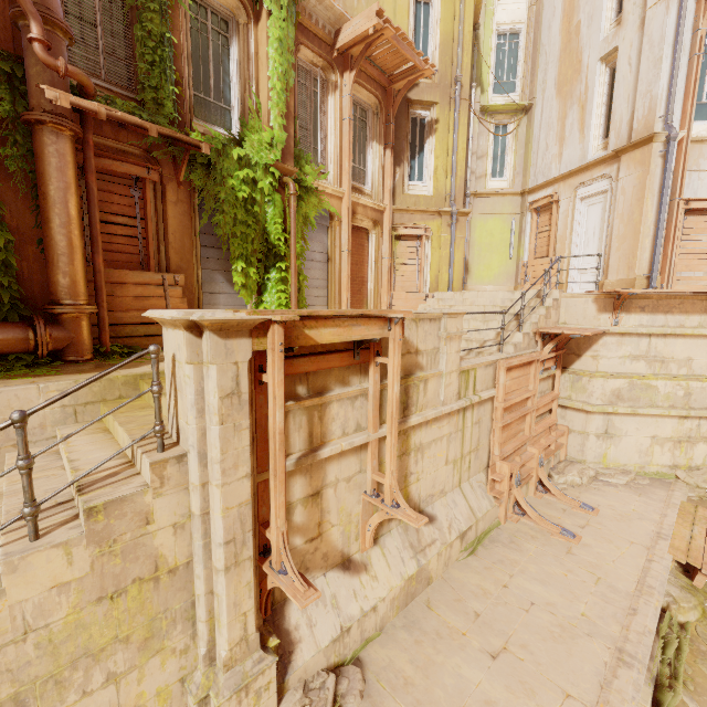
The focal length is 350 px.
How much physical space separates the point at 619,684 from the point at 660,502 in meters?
5.95

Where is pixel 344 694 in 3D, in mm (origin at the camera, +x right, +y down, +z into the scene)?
(-112, 4056, 4207)

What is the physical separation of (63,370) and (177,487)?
3.45m

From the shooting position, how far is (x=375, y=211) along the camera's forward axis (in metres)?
12.5

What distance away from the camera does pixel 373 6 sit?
9.17 metres

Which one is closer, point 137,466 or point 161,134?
point 137,466

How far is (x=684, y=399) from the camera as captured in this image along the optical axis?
9539 mm

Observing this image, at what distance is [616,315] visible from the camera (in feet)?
30.9

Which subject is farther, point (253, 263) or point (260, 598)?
point (253, 263)

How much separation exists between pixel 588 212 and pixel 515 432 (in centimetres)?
965

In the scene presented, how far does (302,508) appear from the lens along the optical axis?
4.39 m

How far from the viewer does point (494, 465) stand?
761cm

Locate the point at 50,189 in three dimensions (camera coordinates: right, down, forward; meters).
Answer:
(-4.62, -2.50, 5.39)

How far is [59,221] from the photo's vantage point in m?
5.48

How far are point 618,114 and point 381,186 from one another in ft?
26.6

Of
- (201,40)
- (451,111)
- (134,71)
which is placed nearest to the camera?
(134,71)

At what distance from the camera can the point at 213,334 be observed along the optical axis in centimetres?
301

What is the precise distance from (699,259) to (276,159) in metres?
13.0

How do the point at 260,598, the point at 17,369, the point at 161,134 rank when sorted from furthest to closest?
the point at 161,134 > the point at 17,369 > the point at 260,598

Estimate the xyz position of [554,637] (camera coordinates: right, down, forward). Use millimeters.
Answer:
(2865, 4064, 5051)

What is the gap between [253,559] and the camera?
3.55 metres

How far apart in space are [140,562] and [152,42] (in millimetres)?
8888
